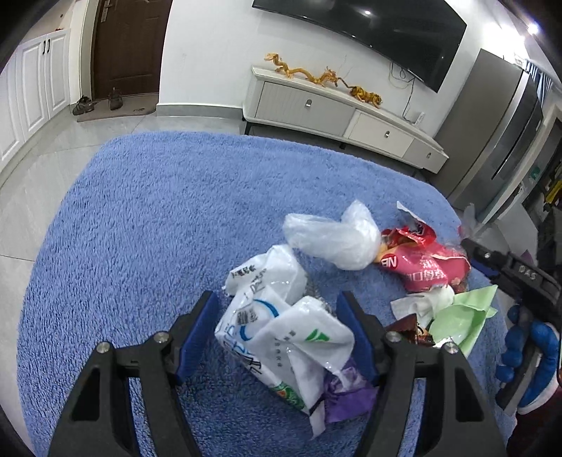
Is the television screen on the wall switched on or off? The television screen appears dark and switched off.
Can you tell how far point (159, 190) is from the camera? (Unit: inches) Point (159, 190) sits about 6.3 inches away.
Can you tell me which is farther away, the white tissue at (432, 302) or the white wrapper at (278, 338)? Probably the white tissue.
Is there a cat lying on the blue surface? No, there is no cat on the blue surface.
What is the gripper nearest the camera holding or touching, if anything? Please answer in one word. Wrapper
